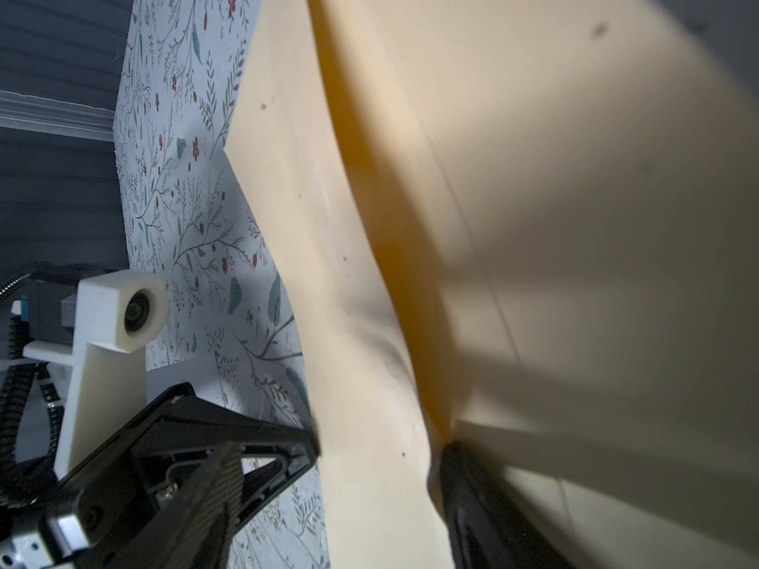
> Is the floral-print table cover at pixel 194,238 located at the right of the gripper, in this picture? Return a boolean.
false
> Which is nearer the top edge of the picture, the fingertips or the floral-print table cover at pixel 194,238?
The floral-print table cover at pixel 194,238 is closer to the top edge than the fingertips.
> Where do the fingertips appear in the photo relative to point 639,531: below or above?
In the photo, the fingertips are above point 639,531.
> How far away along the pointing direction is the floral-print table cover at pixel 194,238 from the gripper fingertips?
The floral-print table cover at pixel 194,238: 21.1 cm.
